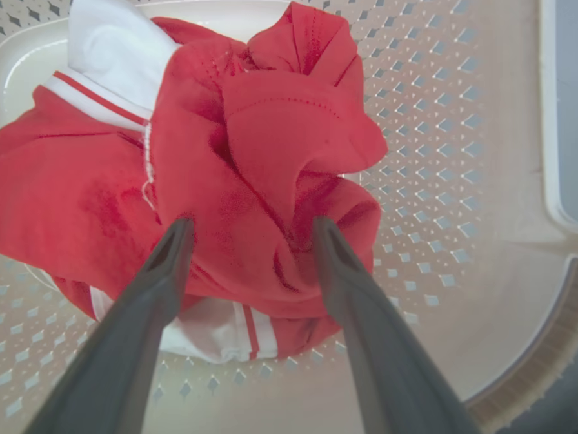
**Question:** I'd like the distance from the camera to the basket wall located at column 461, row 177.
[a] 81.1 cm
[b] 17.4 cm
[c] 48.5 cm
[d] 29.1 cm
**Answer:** b

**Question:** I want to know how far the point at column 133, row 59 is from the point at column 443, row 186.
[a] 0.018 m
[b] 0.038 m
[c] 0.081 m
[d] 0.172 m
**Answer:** d

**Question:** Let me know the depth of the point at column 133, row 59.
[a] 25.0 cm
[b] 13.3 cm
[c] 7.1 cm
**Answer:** b

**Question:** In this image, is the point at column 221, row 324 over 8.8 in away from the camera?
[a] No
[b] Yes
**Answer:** a

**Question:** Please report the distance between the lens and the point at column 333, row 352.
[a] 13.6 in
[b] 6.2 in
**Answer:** b

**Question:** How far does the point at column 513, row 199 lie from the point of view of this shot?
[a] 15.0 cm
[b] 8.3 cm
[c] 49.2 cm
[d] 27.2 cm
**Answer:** a

